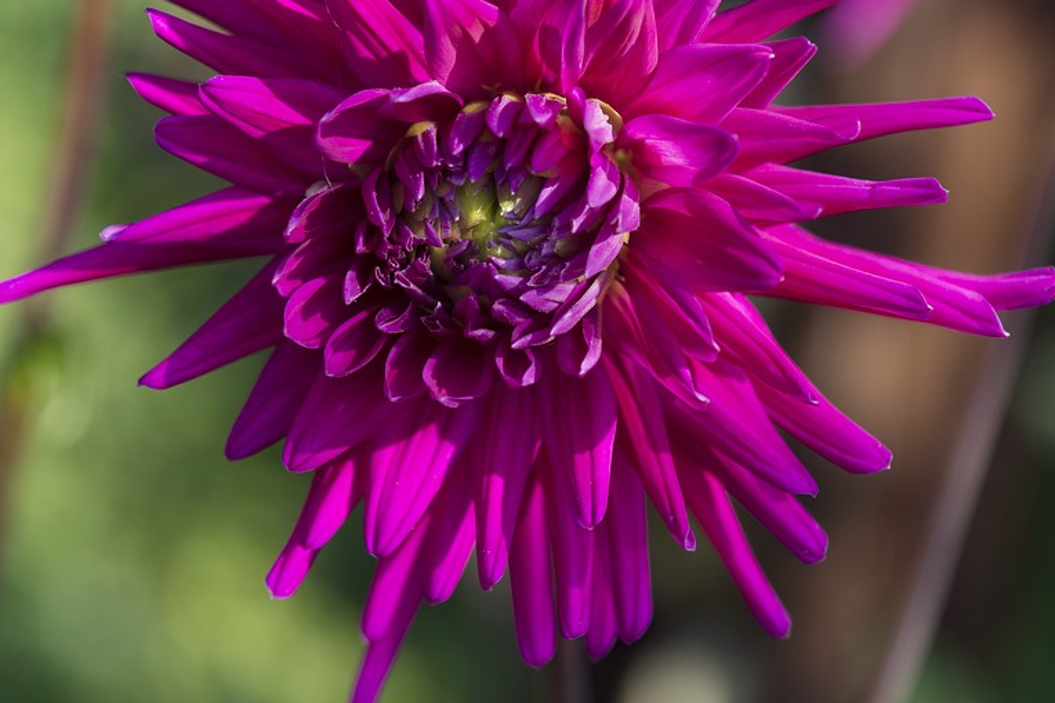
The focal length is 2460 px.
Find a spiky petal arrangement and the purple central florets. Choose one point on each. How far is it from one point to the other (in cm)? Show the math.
Spiky petal arrangement: pixel (514, 223), depth ~ 28.7 cm
Purple central florets: pixel (495, 223), depth ~ 28.7 cm
Difference across the image ~ 0.2 cm
Depth difference = 28.7 - 28.7 = 0.0 cm
Straight-line distance = sqrt(difference across the image**2 + depth difference**2) = sqrt(0.2**2 + 0.0**2) = 0.2 cm
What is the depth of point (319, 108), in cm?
27.6
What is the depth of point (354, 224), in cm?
28.6
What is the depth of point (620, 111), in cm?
28.1
